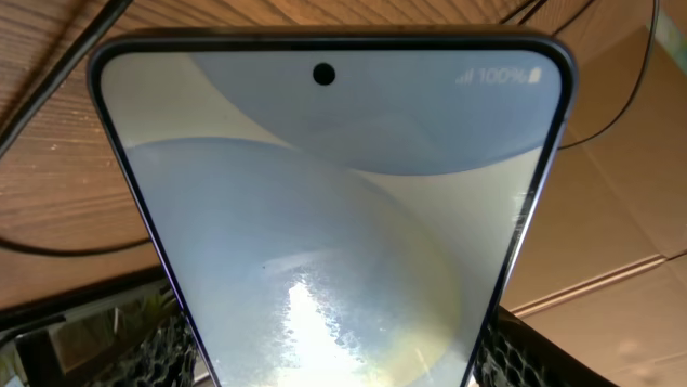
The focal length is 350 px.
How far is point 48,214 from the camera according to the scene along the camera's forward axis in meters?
0.213

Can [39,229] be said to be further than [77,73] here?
Yes

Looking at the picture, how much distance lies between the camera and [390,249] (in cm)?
7.4

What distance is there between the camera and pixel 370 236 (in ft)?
0.239

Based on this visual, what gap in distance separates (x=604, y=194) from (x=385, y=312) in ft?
2.972

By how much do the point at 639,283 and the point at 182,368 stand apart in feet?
3.222

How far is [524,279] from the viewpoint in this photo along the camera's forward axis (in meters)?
0.868

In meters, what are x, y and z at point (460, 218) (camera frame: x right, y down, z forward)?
(0.023, 0.005, 0.070)

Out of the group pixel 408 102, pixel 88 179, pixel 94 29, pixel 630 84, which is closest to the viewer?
pixel 408 102

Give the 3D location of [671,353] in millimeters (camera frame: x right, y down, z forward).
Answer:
(704, 344, 747)

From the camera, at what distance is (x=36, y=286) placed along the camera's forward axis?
0.302 meters

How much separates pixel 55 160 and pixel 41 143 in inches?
0.68

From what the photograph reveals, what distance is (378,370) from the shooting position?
9.7 cm

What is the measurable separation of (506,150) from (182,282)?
0.074m

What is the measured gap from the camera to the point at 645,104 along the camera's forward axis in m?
0.736

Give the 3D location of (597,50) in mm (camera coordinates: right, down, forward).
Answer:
(508, -285, 695)

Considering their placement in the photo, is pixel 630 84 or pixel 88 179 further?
pixel 630 84

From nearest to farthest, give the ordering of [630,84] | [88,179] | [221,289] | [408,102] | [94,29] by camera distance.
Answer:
[408,102] < [221,289] < [94,29] < [88,179] < [630,84]

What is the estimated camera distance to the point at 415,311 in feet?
0.275

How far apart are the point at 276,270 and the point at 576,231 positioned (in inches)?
36.38

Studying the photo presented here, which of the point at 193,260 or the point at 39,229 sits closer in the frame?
the point at 193,260

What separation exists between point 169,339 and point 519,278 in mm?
947

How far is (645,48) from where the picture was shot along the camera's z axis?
727mm
